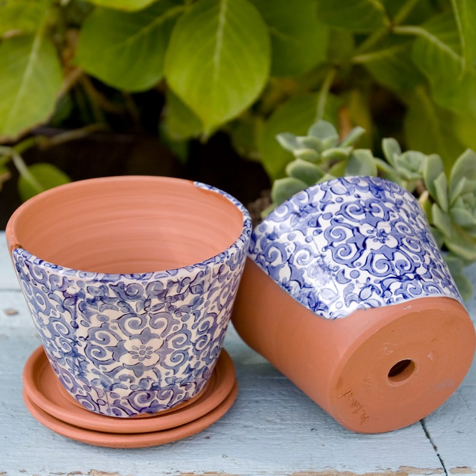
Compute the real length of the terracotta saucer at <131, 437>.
114 mm
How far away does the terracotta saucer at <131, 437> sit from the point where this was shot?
601 mm
